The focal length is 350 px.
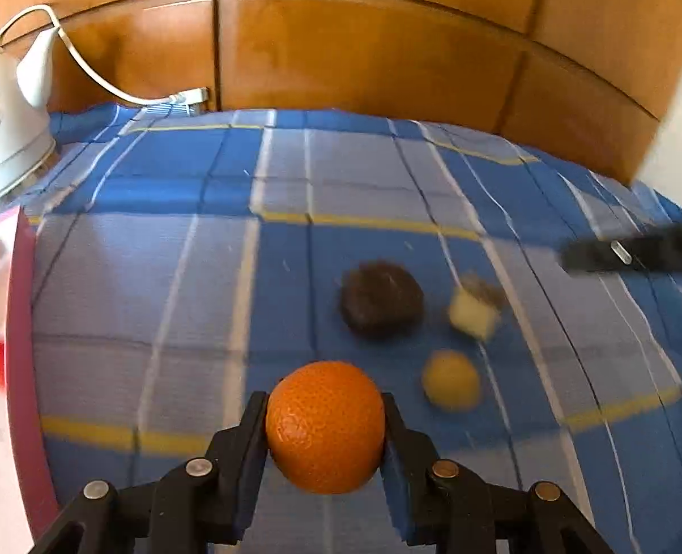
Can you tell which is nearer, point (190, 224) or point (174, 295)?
point (174, 295)

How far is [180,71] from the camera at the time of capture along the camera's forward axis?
1.104 feet

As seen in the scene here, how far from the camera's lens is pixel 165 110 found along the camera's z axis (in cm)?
35.3

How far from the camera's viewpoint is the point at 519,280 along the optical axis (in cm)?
22.8

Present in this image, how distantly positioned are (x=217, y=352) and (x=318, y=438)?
0.298 feet

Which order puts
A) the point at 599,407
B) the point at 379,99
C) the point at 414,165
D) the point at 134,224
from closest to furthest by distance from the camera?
the point at 599,407, the point at 134,224, the point at 414,165, the point at 379,99

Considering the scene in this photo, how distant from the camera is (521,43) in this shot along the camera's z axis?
0.343 m

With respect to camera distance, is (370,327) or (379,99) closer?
(370,327)

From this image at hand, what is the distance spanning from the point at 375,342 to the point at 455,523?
0.122 metres

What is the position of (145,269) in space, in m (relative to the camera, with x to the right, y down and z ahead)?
(-0.112, -0.006, 0.179)

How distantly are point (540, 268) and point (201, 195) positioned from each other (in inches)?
10.34

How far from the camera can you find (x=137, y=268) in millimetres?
178

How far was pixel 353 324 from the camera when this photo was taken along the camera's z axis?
166 mm

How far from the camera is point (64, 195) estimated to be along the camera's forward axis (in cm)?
21.8

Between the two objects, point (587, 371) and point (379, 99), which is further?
point (379, 99)

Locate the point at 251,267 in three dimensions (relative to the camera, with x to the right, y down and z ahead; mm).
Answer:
(-51, -6, 195)

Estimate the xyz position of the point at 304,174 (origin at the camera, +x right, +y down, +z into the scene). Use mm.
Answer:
(-29, -83, 273)

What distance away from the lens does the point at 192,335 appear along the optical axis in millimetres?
156

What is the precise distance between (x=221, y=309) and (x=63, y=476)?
115mm

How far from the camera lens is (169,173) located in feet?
0.818

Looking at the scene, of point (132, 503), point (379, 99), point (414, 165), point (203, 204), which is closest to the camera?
point (132, 503)

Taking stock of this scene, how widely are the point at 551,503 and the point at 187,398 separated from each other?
0.455ft

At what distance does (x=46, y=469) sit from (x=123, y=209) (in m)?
0.180
